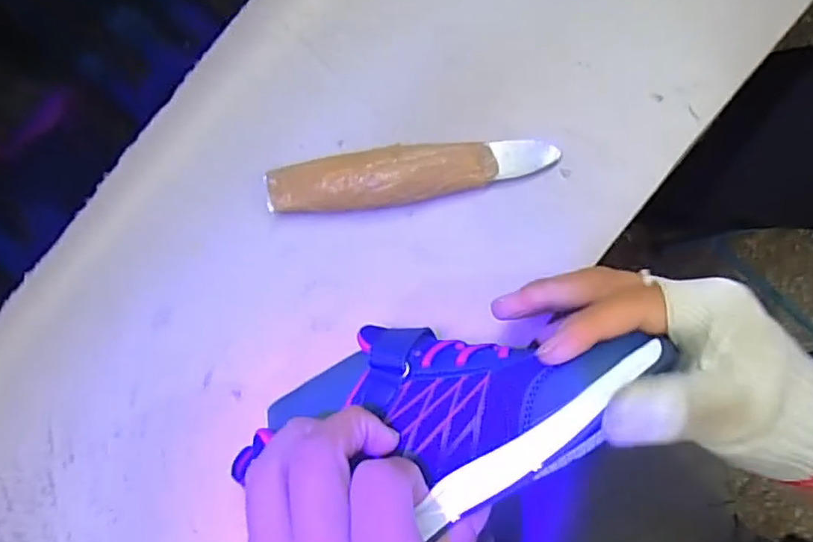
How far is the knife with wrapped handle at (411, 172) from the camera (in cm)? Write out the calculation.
Edges: (266, 196), (558, 149)
True span ≈ 17.0 cm
Apparent span = √((558 - 266)² + (196 - 149)²) = 296 px
Focal length ≈ 560 px
Depth = focal length × true span / apparent span = 560 × 17.0 / 296 = 32.2 cm
